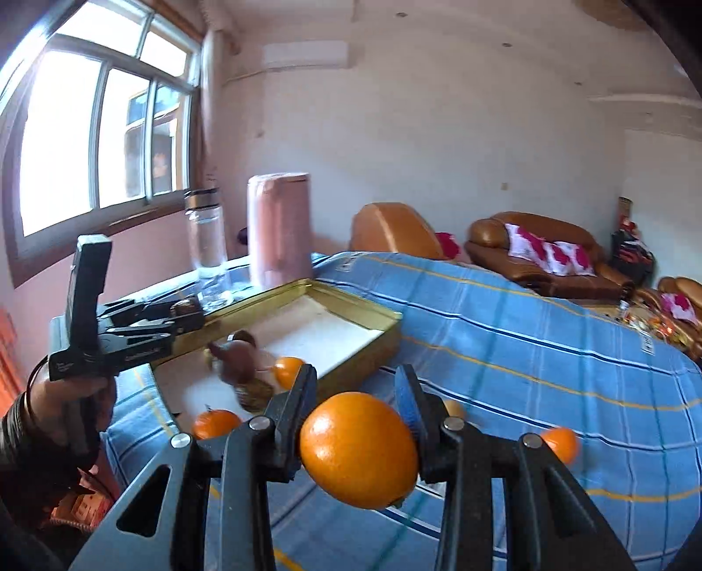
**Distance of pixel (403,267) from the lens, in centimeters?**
It's roughly 50.9 centimeters from the lens.

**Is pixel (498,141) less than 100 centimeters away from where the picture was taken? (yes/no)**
No.

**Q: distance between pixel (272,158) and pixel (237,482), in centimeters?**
Around 266.1 centimeters.

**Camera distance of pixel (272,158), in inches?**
86.4 inches.

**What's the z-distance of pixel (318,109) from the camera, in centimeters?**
Maybe 201.3 centimeters.

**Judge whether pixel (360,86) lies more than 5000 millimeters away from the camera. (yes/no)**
No.

